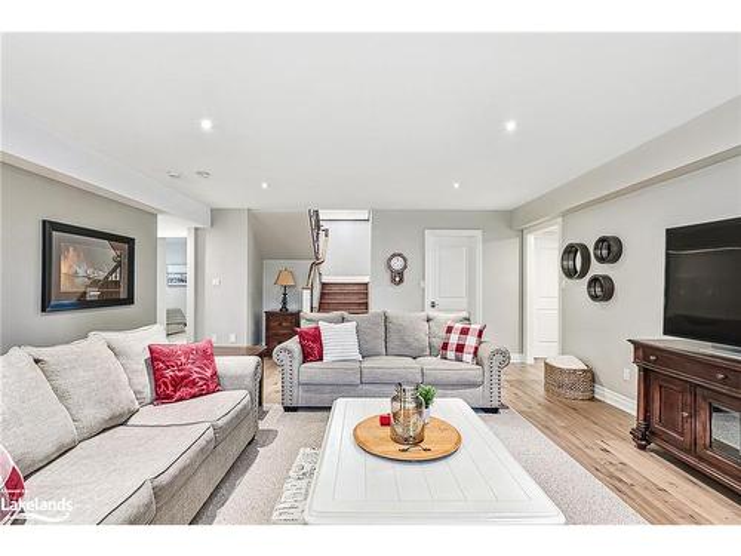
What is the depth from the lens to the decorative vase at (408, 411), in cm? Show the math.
Edges: (408, 385), (408, 446)
True size across the view ≈ 33.1 cm
Size in pixels = 446 - 385 = 61 px
Focal length ≈ 390 px
Distance = focal length × true size / size in pixels = 390 × 33.1 / 61 = 211.6 cm
